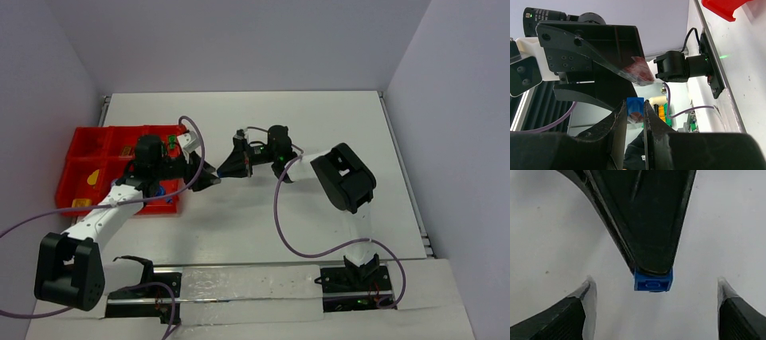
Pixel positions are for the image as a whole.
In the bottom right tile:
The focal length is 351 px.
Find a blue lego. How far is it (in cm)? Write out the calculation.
Location: (653, 281)
Edge pixels: (634, 282), (673, 279)
Span in the image = √((673 − 634)² + (282 − 279)²) = 39 px
Physical span ≈ 1.6 cm
Distance = focal length × physical span ÷ span in the image = 351 × 1.6 ÷ 39 = 14.4 cm
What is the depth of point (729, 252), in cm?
37.2
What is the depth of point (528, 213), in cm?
32.3
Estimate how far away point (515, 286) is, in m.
0.29
